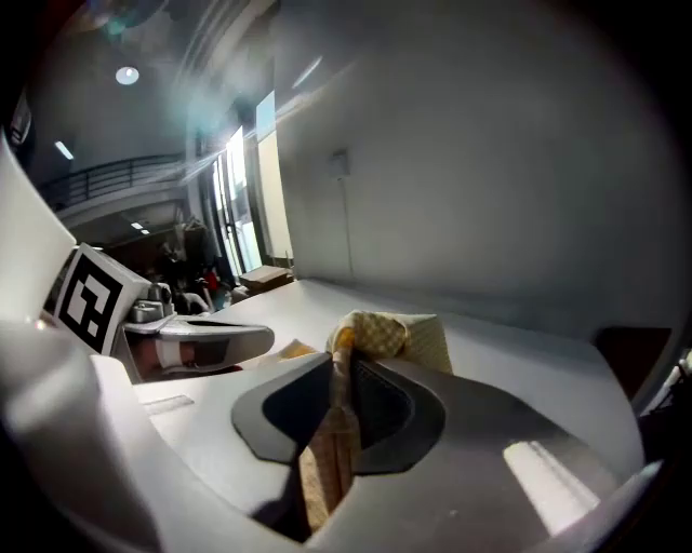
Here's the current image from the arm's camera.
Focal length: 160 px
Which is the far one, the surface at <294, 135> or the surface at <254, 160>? Of the two, the surface at <294, 135> and the surface at <254, 160>, the farther is the surface at <254, 160>.
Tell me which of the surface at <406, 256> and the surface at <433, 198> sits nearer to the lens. From the camera's viewpoint, the closer of the surface at <406, 256> and the surface at <433, 198> is the surface at <433, 198>.
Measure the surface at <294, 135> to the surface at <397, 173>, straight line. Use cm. The distance of the surface at <294, 135> from the surface at <397, 173> is about 56 cm.
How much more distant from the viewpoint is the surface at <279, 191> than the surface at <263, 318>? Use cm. In this image, the surface at <279, 191> is behind the surface at <263, 318> by roughly 75 cm.
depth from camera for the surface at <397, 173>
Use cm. Measured from the camera, the surface at <397, 173> is 48 cm away.
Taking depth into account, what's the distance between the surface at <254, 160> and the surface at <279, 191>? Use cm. The direct distance between the surface at <254, 160> and the surface at <279, 191> works out to 57 cm.
